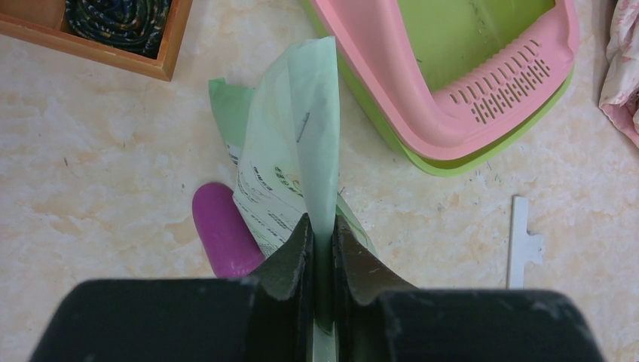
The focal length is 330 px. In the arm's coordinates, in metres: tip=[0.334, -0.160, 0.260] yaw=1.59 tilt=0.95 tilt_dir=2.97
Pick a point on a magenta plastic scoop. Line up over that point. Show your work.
Magenta plastic scoop: at (236, 256)
Spot straight below the gripper: (272, 207)
Error right in the picture ≈ -0.040 m
Error up in the picture ≈ -0.049 m
Picture right, in the arm's axes = (cos(yaw), sin(yaw)) = (cos(1.59), sin(1.59)) = (-0.019, 1.000)
Picture up, in the arm's axes = (-sin(yaw), cos(yaw)) = (-1.000, -0.019)
Move = error right × picture right + error up × picture up = -0.040 × (-0.019, 1.000) + (-0.049) × (-1.000, -0.019) = (0.050, -0.039) m
New position = tip + move = (0.334, -0.160) + (0.050, -0.039) = (0.384, -0.199) m
Distance to move = √(0.050² + (-0.039)²) = 0.063 m
Lined up before moving (within 0.02 m)? 0.063 ≥ 0.02, so no
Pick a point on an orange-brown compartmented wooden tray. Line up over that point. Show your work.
Orange-brown compartmented wooden tray: at (20, 26)
Spot straight below the gripper: (272, 207)
Error right in the picture ≈ -0.222 m
Error up in the picture ≈ 0.159 m
Picture right, in the arm's axes = (cos(yaw), sin(yaw)) = (cos(1.59), sin(1.59)) = (-0.019, 1.000)
Picture up, in the arm's axes = (-sin(yaw), cos(yaw)) = (-1.000, -0.019)
Move = error right × picture right + error up × picture up = -0.222 × (-0.019, 1.000) + 0.159 × (-1.000, -0.019) = (-0.155, -0.225) m
New position = tip + move = (0.334, -0.160) + (-0.155, -0.225) = (0.179, -0.385) m
Distance to move = √((-0.155)² + (-0.225)²) = 0.273 m
Lined up before moving (within 0.02 m)? 0.273 ≥ 0.02, so no
